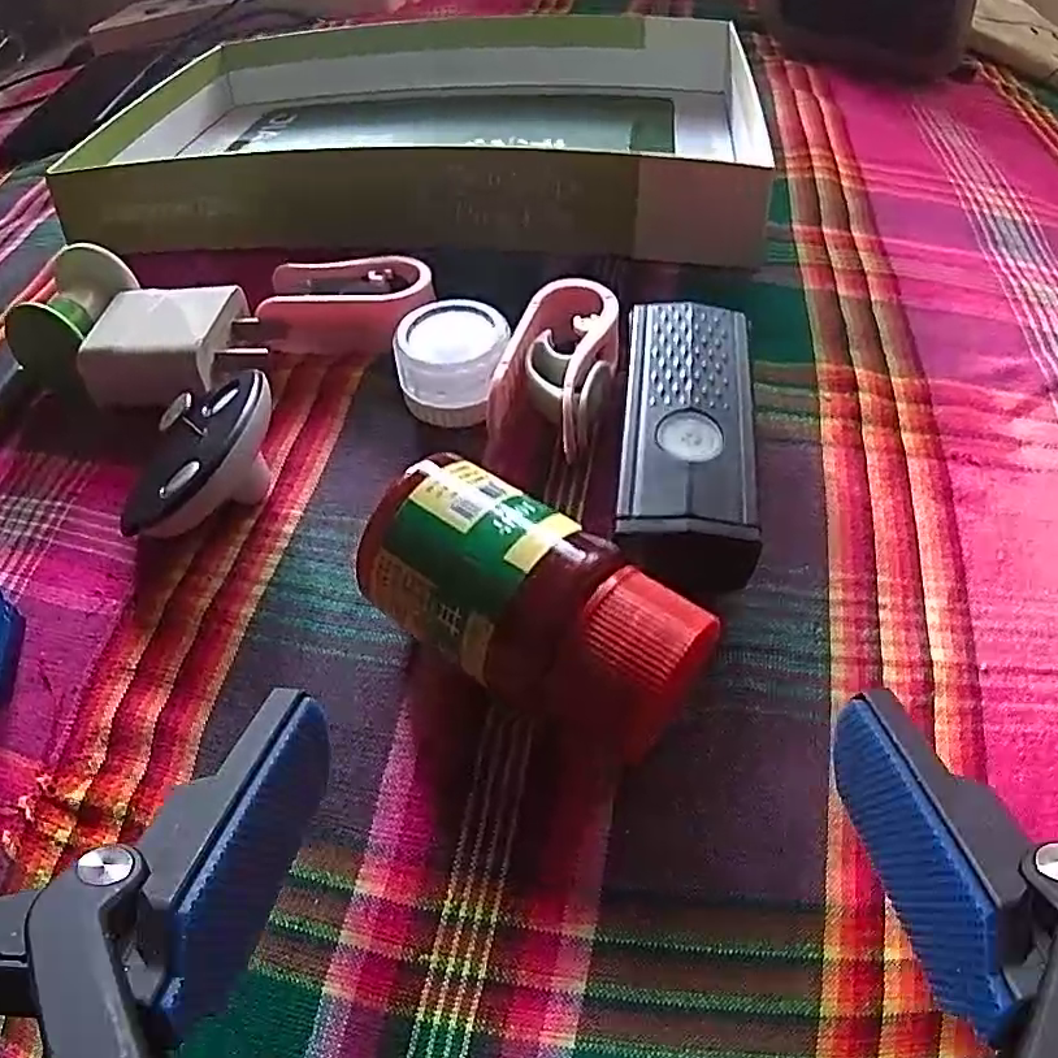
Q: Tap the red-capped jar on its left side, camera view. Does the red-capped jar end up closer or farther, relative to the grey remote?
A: Closer.
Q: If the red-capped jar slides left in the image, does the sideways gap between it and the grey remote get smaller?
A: No.
